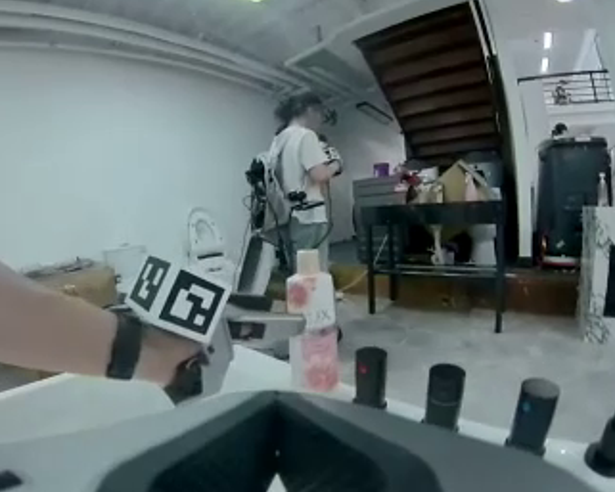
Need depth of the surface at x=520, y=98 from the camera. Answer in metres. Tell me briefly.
2.03 metres.
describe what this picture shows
A wide-angle view of a workshop-like room with an arm holding a device with black and white markers near a pink and white bottle, and a person wearing a backpack standing behind.
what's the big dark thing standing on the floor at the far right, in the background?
a black wheelie bin
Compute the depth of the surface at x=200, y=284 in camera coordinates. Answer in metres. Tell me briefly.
Close to 0.28 metres.
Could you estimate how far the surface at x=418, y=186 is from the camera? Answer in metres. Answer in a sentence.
The surface at x=418, y=186 sits about 2.70 metres away.
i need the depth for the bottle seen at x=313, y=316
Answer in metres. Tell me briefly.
Around 0.39 metres.
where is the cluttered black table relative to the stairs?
The cluttered black table is under the stairs.
